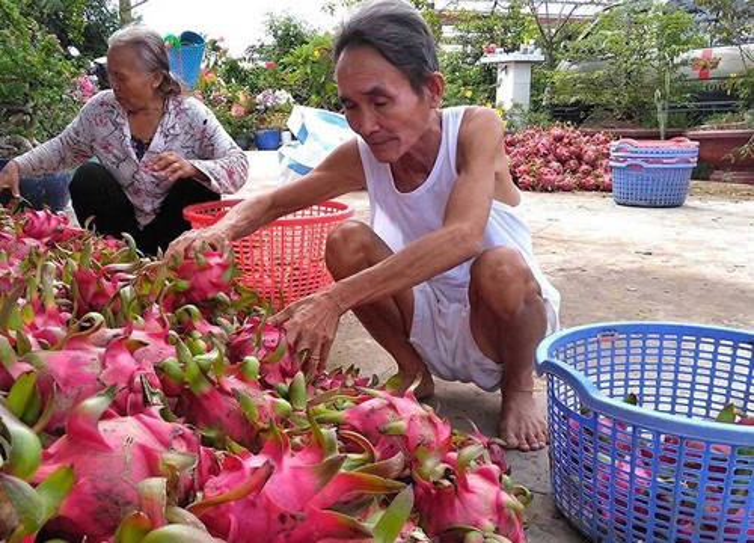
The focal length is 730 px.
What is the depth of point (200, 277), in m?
1.49
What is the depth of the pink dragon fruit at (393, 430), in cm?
103.7
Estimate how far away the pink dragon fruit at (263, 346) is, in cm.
123.0
